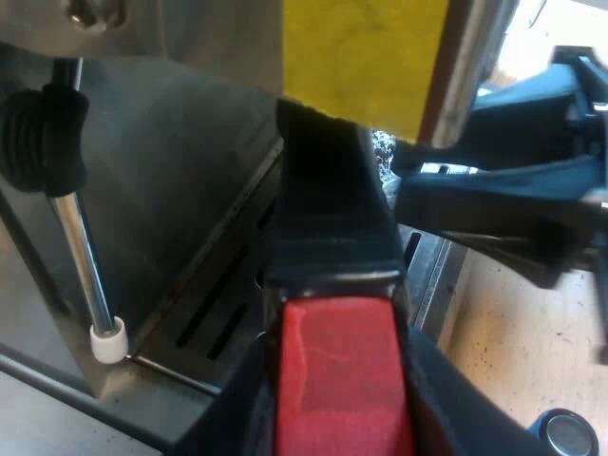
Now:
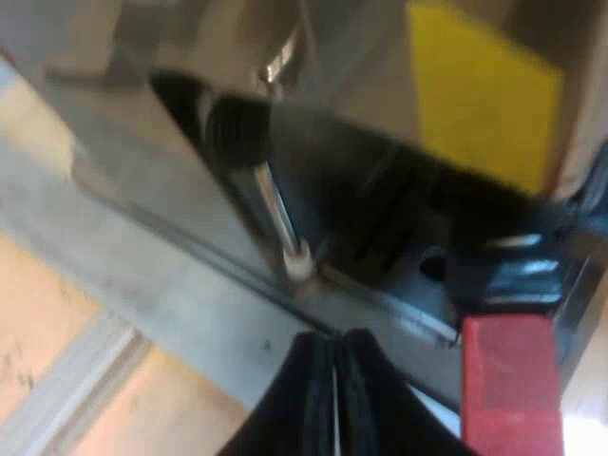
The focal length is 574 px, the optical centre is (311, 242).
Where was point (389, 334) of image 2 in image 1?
hidden
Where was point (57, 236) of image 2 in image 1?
out of view
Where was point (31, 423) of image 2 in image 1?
out of view
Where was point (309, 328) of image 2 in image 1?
[119, 433]
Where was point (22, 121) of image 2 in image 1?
out of view
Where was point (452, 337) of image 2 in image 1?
hidden
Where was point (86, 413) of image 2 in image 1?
out of view
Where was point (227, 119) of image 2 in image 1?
[25, 119]
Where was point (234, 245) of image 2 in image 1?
[22, 334]
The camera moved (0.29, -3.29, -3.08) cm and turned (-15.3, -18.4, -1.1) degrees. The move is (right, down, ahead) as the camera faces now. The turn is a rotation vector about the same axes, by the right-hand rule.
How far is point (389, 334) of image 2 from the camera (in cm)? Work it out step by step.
Match in image 1: hidden, so can't triangulate
Depth by eye ≈ 27.2 cm
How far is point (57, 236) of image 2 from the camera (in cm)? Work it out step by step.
Match in image 1: out of view, so can't triangulate
Depth by eye ≈ 34.1 cm
